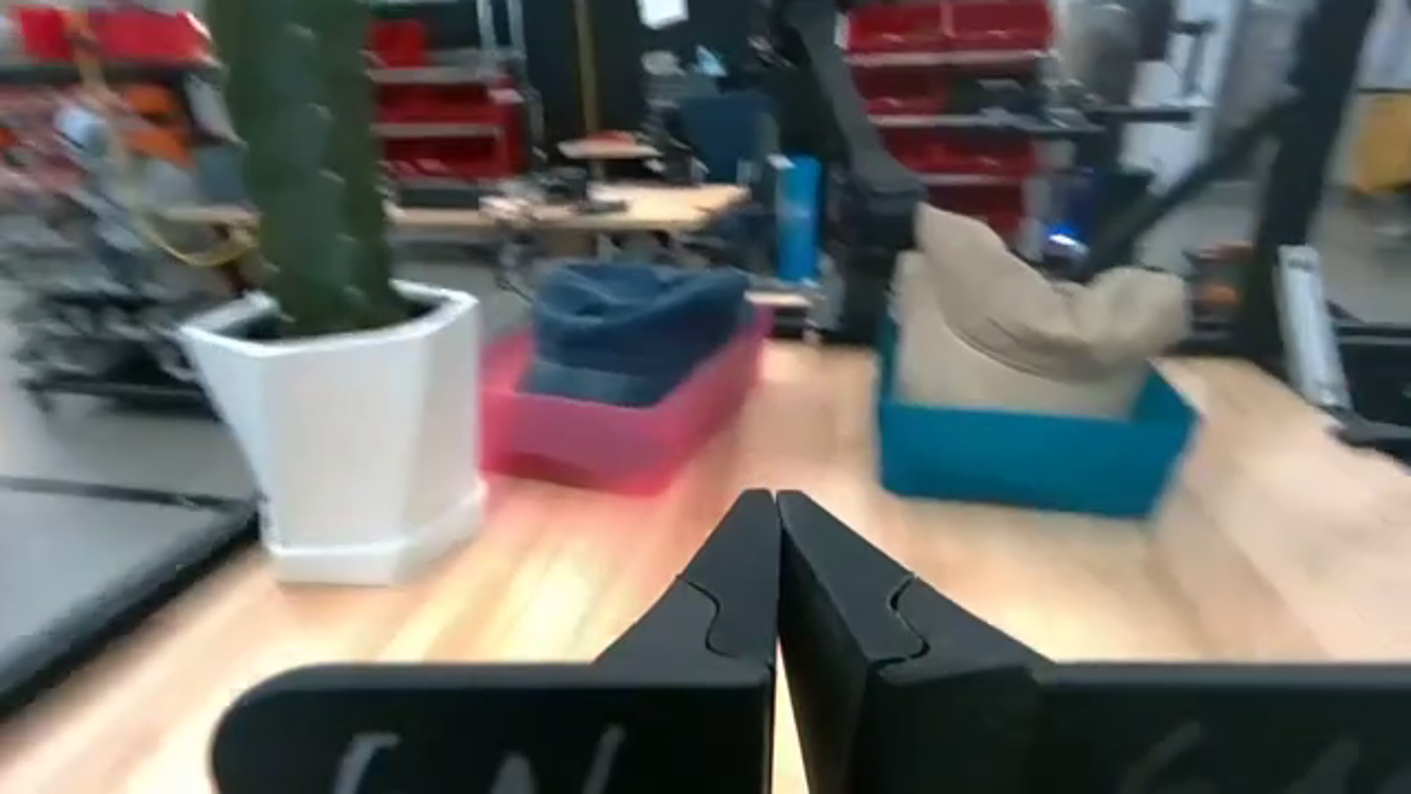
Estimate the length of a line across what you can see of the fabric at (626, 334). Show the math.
Physical span ≈ 14.5 cm
Endpoints: (535, 326), (724, 343)
Span in pixels = √((724 − 535)² + (343 − 326)²) = 190 px
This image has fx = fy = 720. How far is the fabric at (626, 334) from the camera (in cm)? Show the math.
Distance from the camera = focal length × physical span / span in pixels = 720 × 14.5 / 190 = 54.9 cm
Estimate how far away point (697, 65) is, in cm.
501.0
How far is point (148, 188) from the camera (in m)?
2.526
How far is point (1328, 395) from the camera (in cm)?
56.7
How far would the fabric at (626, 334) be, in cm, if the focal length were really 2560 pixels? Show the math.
Distance from the camera = focal length × physical span / span in pixels = 2560 × 14.5 / 190 = 195.4 cm
